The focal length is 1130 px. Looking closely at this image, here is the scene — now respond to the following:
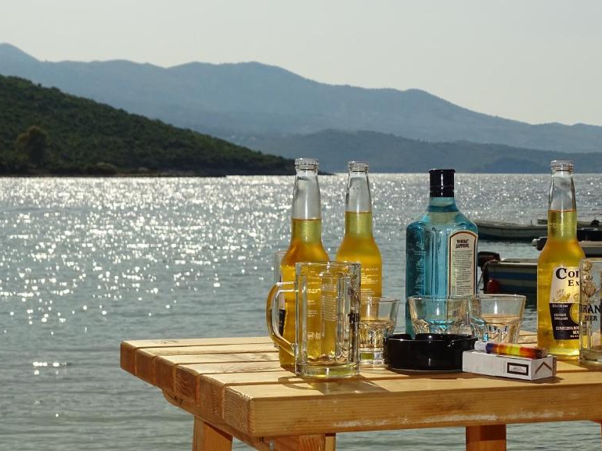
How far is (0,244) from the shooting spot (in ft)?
162

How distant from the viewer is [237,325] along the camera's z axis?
22356mm

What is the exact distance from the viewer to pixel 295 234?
267 cm

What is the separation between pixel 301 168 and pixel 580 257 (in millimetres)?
714

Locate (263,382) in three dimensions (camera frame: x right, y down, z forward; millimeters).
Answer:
(-76, 319, 2292)

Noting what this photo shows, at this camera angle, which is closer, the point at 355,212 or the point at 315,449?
the point at 315,449

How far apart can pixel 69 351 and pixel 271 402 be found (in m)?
16.6

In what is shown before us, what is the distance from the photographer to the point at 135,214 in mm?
78310

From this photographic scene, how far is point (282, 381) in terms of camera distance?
91.0 inches

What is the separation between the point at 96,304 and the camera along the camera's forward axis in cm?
2684

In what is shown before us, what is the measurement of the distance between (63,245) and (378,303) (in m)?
47.8

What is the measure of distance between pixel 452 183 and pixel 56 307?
2399cm

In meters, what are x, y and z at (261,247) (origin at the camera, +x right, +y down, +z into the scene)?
(-1.67, 0.94, 48.35)

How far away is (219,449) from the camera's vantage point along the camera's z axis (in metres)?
3.17

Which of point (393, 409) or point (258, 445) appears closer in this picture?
point (393, 409)

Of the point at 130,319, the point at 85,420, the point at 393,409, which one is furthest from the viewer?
the point at 130,319

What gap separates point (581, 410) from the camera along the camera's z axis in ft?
7.74

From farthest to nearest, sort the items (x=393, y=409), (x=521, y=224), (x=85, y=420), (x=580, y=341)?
(x=521, y=224) > (x=85, y=420) > (x=580, y=341) > (x=393, y=409)

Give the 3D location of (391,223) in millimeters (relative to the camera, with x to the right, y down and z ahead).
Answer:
(5367, -139, 66980)

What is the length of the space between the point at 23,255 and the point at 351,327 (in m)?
42.6

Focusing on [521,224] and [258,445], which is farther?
[521,224]

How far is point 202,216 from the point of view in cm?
7652

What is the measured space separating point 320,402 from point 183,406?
60 centimetres
